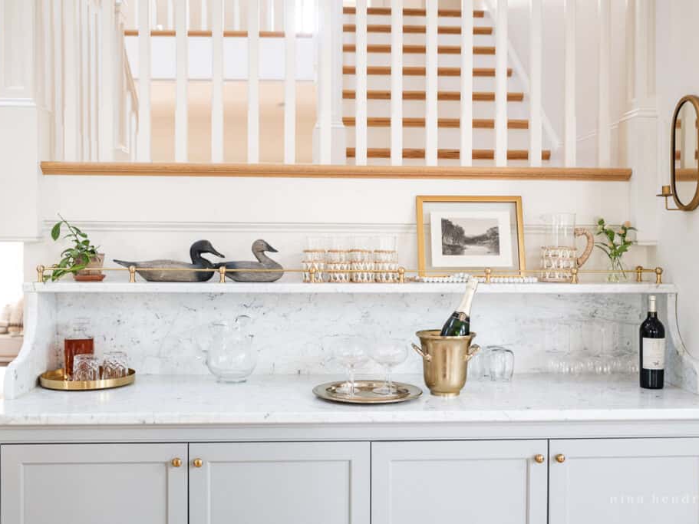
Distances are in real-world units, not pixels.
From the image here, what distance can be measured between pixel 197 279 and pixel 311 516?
3.01ft

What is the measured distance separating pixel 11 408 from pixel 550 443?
170 cm

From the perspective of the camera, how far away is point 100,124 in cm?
274

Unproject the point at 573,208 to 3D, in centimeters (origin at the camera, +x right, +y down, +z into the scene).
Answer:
(90, -22, 285)

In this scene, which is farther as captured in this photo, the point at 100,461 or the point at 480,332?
the point at 480,332

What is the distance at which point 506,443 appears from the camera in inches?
88.7

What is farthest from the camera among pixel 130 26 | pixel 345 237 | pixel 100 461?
pixel 130 26

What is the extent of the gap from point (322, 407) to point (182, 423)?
1.43 feet

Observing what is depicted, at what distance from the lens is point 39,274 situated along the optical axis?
8.26 feet

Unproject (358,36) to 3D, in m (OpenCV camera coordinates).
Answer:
(0.04, -0.91, 2.87)

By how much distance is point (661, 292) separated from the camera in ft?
8.59

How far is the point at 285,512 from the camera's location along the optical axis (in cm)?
221

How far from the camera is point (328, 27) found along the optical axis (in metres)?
2.82

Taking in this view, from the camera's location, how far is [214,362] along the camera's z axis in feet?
8.46

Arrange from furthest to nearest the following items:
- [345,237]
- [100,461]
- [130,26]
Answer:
[130,26]
[345,237]
[100,461]

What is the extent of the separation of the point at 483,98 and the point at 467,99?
1945 mm

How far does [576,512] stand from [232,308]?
142 centimetres

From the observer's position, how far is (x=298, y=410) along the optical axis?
221 cm

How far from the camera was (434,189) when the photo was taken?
2.79 m

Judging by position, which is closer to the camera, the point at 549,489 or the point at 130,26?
the point at 549,489

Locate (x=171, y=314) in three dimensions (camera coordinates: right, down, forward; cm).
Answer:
(-69, 20, 275)

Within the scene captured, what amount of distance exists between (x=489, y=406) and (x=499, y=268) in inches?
25.4

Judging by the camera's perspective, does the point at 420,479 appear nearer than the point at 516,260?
Yes
